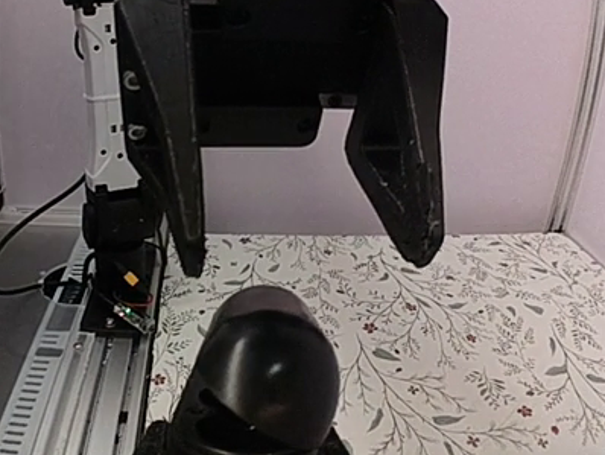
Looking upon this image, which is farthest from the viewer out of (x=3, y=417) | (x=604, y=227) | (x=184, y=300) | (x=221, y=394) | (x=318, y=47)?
(x=604, y=227)

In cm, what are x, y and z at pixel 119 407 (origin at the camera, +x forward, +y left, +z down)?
(44.6, 16.6, 17.2)

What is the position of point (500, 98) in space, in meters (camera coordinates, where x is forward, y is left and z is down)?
(0.824, -0.343, -0.211)

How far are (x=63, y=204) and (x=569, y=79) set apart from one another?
0.90 meters

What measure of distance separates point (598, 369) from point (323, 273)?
387 millimetres

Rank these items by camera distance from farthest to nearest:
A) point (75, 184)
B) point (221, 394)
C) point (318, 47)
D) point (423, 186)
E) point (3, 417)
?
point (75, 184)
point (3, 417)
point (318, 47)
point (423, 186)
point (221, 394)

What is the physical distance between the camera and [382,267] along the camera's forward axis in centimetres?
73.7

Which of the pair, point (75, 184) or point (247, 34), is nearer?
point (247, 34)

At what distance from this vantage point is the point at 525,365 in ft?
1.83

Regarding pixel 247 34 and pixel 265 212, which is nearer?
pixel 247 34

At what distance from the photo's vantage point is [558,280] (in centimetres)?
73.9

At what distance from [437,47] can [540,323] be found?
59.5cm

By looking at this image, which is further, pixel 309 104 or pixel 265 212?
pixel 265 212

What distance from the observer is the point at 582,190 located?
2.886ft

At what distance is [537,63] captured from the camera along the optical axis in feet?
2.64

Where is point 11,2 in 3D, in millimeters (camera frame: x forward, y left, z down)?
(617, 419, -324)

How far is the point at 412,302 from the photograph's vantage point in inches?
26.09

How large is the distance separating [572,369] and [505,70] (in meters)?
0.49

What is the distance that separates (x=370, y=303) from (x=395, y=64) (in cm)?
53.3

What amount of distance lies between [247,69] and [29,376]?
43.2 centimetres

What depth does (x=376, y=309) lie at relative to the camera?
0.64 meters

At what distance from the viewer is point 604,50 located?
78.4 cm

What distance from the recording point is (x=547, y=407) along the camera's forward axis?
0.50m
